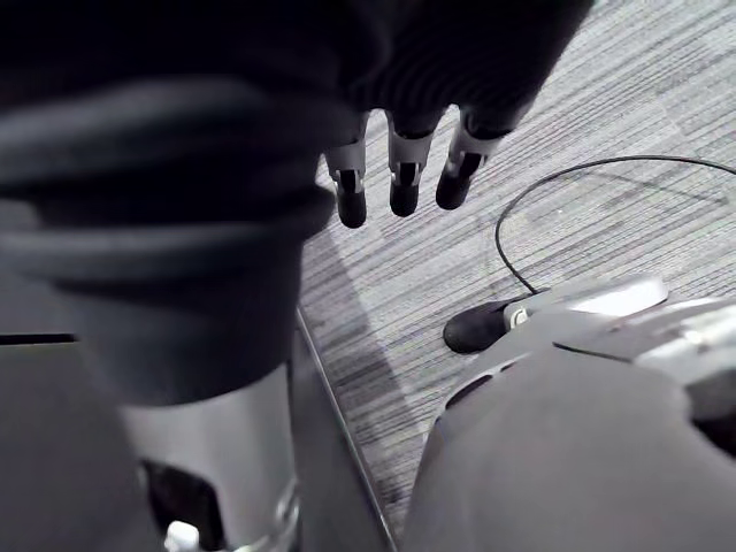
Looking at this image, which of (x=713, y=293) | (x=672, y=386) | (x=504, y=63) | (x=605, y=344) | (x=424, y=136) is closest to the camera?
(x=504, y=63)

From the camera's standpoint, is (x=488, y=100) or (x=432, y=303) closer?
(x=488, y=100)

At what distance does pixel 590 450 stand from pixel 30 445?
0.187 metres

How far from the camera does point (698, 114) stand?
493 millimetres

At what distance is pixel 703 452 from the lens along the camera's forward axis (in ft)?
0.231

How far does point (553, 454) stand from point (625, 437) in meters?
0.017

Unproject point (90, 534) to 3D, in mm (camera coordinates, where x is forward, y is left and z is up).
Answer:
(134, 103, -95)

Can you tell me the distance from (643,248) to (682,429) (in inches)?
21.81

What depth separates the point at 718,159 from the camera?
1.578 feet

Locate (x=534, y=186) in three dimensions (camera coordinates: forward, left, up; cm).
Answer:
(56.4, -28.4, 16.4)

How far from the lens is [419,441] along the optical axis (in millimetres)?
588

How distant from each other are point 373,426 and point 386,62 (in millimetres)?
627

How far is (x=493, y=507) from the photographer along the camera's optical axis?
8.7cm

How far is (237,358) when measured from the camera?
0.198 ft

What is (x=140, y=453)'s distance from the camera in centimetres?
6.6

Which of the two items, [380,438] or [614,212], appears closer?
[614,212]

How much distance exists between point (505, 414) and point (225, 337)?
0.350ft

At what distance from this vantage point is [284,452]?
78mm

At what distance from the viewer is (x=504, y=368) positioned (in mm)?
178

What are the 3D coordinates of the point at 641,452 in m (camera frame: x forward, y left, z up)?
(0.078, -0.063, -0.037)

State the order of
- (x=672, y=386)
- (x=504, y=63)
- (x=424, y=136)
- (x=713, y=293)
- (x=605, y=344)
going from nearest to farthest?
1. (x=504, y=63)
2. (x=672, y=386)
3. (x=424, y=136)
4. (x=605, y=344)
5. (x=713, y=293)

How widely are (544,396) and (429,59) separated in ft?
0.369

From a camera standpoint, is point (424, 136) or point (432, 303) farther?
point (432, 303)
